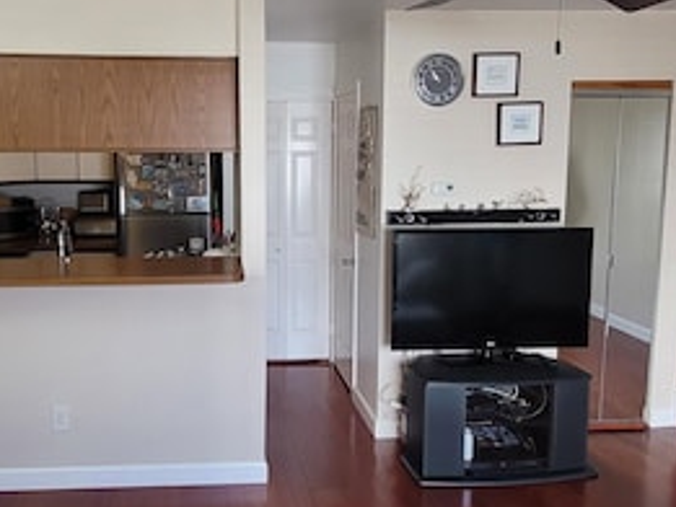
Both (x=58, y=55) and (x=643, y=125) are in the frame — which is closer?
(x=58, y=55)

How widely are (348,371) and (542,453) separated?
4.79ft

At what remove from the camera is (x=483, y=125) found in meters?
3.70

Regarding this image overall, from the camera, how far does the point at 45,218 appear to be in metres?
4.60

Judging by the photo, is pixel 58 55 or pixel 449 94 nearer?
pixel 58 55

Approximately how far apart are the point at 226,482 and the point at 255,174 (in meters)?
1.45

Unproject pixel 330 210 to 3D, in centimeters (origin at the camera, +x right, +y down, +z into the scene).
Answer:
(-8, -31, 497)

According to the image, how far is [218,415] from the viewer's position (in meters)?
3.23

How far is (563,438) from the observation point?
3523 mm

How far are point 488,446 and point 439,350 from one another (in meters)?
0.52

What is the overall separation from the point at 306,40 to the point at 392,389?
2324mm

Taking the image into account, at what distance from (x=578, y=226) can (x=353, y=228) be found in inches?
50.4

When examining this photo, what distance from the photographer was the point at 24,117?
9.33ft

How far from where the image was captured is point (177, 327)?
3.12 metres

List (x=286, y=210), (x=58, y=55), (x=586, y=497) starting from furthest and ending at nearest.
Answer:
(x=286, y=210)
(x=586, y=497)
(x=58, y=55)

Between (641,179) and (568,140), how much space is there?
53 cm

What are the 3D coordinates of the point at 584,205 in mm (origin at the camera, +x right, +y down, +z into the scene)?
(1326, -274, 4030)

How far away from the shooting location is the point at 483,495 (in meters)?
3.36

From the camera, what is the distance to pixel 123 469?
3169 millimetres

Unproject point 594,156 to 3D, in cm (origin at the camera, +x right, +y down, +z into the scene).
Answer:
(137, -54, 398)

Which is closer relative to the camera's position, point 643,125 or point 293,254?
point 643,125

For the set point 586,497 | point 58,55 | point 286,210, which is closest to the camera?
point 58,55

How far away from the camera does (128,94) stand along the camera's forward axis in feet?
9.64
